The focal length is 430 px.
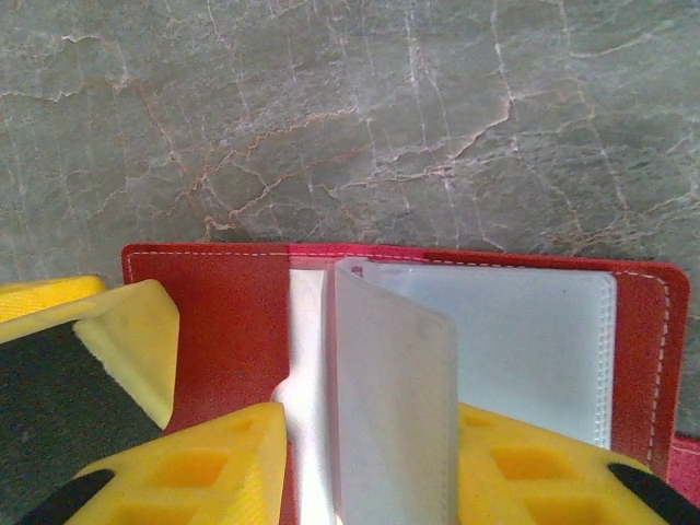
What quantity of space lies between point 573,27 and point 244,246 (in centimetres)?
10.2

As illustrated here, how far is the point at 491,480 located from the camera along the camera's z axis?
6.1cm

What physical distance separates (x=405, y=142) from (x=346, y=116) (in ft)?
0.065

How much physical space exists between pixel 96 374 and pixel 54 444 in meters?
0.015

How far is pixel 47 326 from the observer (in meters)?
0.090

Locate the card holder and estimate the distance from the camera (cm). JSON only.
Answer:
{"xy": [235, 317], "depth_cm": 13.7}

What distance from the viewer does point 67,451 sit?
8.9cm

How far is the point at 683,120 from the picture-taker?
0.088 meters

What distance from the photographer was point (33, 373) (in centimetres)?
8.5

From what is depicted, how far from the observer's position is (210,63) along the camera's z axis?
14.1 cm

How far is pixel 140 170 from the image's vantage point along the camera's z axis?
16.6cm

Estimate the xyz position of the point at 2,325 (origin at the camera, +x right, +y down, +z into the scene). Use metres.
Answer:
(-0.079, 0.015, 0.095)

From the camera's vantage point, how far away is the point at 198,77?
5.69 inches

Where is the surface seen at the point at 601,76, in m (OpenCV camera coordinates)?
(0.054, -0.040, 0.093)

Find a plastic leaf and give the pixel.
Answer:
[394, 361]

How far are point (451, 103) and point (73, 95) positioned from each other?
0.160 metres

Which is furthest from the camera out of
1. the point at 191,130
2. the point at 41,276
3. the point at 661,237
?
the point at 41,276

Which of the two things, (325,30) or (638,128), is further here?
(325,30)

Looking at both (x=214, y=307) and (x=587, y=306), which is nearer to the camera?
(x=587, y=306)
